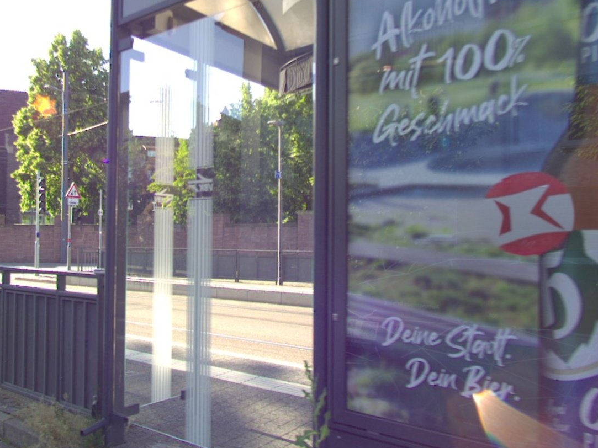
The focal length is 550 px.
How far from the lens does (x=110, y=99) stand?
3.00 metres

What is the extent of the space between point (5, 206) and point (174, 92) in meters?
55.8

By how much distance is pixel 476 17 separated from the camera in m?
2.06

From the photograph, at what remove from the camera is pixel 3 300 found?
43.4 ft

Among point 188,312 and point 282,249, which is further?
point 282,249

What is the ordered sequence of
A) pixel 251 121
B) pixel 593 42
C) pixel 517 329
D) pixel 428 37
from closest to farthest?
pixel 593 42 < pixel 428 37 < pixel 517 329 < pixel 251 121

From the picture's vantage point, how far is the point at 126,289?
52.7 ft

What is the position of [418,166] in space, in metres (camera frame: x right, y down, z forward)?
(0.43, -0.21, 2.15)

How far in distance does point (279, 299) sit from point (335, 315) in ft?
6.42

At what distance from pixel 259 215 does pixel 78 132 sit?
1757 centimetres

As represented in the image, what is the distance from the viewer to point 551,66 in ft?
6.41

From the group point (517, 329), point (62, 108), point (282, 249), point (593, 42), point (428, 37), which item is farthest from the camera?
point (62, 108)

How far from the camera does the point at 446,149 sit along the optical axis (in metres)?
2.09

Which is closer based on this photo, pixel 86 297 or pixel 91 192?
pixel 86 297

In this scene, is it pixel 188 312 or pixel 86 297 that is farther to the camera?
pixel 86 297

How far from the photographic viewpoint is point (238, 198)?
29.0 metres

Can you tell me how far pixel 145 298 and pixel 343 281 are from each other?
5300mm

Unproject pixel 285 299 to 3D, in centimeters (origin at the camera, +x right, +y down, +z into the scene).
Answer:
(-36, 175, 1316)

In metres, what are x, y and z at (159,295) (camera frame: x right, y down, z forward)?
(-3.91, 1.96, 15.08)

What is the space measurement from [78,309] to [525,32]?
446 inches

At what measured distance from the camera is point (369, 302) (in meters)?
12.1

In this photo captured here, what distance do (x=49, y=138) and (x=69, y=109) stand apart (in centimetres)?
227

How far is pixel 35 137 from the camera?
3433 cm
